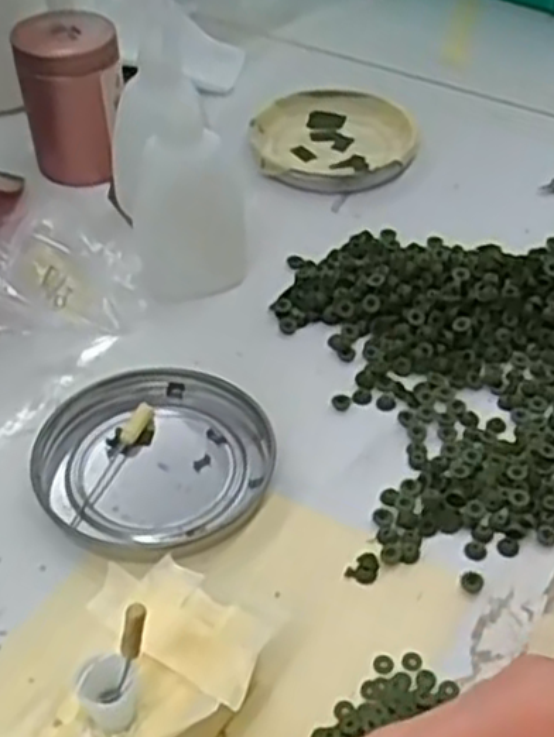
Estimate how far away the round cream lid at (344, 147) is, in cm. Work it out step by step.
Edge pixels: (250, 141), (418, 141)
Physical size ≈ 8.3 cm
Size in pixels = 418 - 250 = 168 px
Focal length ≈ 970 px
Distance from the camera = focal length * physical size / size in pixels = 970 * 8.3 / 168 = 47.9 cm
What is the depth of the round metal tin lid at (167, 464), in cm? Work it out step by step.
Edge pixels: (28, 467), (275, 467)
Physical size ≈ 8.5 cm
Size in pixels = 275 - 28 = 247 px
Distance from the camera = focal length * physical size / size in pixels = 970 * 8.5 / 247 = 33.4 cm
